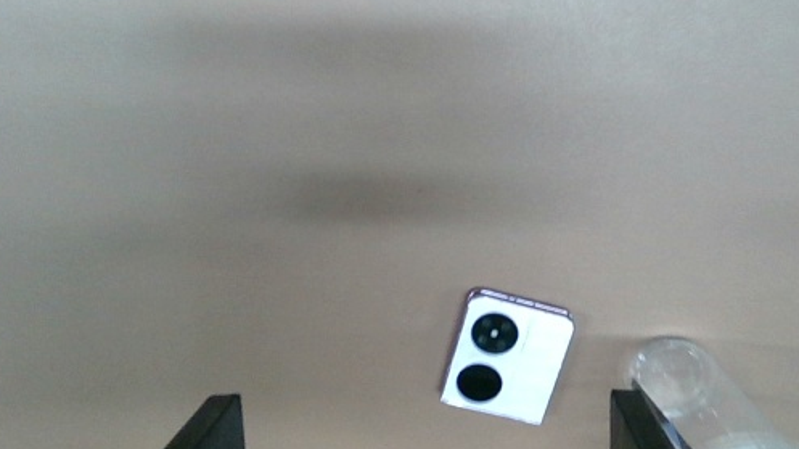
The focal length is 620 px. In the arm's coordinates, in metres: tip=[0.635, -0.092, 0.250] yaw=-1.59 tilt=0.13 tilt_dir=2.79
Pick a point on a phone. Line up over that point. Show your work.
Phone: pixel (508, 358)
Going straight down, the gripper lands at: (463, 177)
Offset right in the picture ≈ 0.029 m
Offset up in the picture ≈ -0.128 m
Picture right, in the arm's axes = (cos(yaw), sin(yaw)) = (cos(-1.59), sin(-1.59)) = (-0.019, -1.000)
Picture up, in the arm's axes = (-sin(yaw), cos(yaw)) = (1.000, -0.019)
Move = offset right × picture right + offset up × picture up = 0.029 × (-0.019, -1.000) + (-0.128) × (1.000, -0.019) = (-0.129, -0.027) m
Target = tip + move = (0.635, -0.092) + (-0.129, -0.027) = (0.506, -0.119) m
Distance to move = √((-0.129)² + (-0.027)²) = 0.132 m
Already lined up (within 0.02 m)? 0.132 ≥ 0.02, so no
